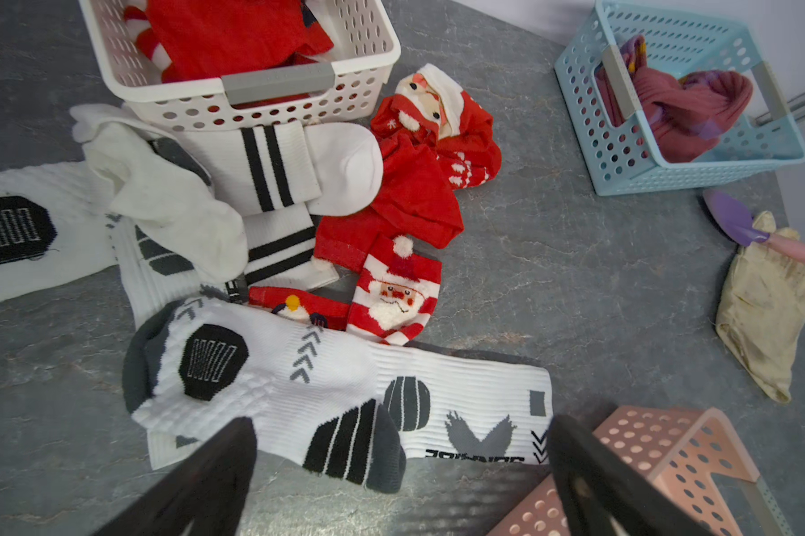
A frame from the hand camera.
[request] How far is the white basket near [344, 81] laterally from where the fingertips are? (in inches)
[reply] The side-to-side move that centers the gripper on the white basket near [344, 81] is 1.7 in left.
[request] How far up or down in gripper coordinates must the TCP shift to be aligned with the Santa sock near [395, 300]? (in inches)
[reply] For the arm to point straight at the Santa sock near [395, 300], its up/down shift in the gripper frame is 2.4 in down.
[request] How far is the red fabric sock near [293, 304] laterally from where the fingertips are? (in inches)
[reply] The side-to-side move that centers the gripper on the red fabric sock near [293, 304] is 3.2 in left.
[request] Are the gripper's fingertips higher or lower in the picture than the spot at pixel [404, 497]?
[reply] In the picture, the gripper's fingertips appear higher than the spot at pixel [404, 497].
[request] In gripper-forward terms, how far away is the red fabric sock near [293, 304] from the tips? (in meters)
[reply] Along the tool axis, the red fabric sock near [293, 304] sits beyond the tool tip by 0.142 m.
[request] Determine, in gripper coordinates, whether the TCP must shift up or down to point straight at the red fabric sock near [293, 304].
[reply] For pointing at the red fabric sock near [293, 304], the required vertical shift in gripper coordinates is down.
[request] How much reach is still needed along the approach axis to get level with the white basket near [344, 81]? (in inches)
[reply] Projected onto the approach axis, the distance from the fingertips to the white basket near [344, 81] comes to 9.2 in.
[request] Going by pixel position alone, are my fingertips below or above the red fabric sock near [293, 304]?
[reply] The fingertips appear below the red fabric sock near [293, 304] in the shot.
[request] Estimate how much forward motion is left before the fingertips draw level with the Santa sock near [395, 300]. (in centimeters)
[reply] Along the tool axis, the Santa sock near [395, 300] sits beyond the tool tip by 16.6 cm.
